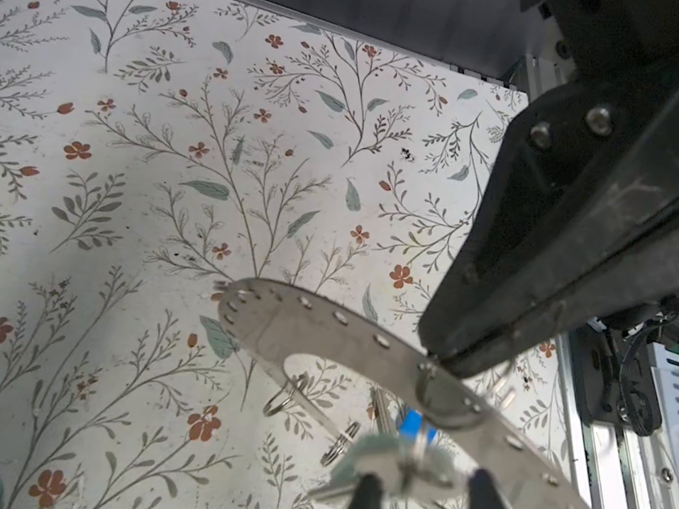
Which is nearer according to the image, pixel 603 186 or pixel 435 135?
pixel 603 186

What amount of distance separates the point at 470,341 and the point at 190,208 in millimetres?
312

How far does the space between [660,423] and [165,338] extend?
365mm

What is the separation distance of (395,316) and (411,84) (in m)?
0.243

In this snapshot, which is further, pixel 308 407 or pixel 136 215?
pixel 136 215

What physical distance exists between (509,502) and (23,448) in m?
0.274

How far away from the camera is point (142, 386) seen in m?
0.313

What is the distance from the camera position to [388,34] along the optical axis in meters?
0.569

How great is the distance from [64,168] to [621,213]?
14.90 inches

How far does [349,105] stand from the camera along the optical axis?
17.72 inches

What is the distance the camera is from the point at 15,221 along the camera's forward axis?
0.348 meters

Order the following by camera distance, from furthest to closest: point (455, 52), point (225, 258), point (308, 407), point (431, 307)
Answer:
point (455, 52) → point (225, 258) → point (308, 407) → point (431, 307)

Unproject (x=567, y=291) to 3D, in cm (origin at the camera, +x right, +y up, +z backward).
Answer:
(4.7, -0.7, -9.1)

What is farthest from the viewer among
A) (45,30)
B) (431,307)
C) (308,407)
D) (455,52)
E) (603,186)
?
(455,52)

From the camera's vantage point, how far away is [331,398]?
1.068 ft

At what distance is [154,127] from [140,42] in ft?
0.297

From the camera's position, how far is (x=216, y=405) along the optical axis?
1.028 feet

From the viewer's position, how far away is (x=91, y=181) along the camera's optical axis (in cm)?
37.1

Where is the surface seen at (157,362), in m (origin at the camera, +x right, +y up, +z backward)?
(-0.106, -0.060, -0.320)

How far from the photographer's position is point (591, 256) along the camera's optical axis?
89mm

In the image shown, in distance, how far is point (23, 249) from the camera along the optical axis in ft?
1.115

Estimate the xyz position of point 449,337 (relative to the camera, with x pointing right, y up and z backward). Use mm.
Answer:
(23, -16, -96)

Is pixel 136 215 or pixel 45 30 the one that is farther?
pixel 45 30
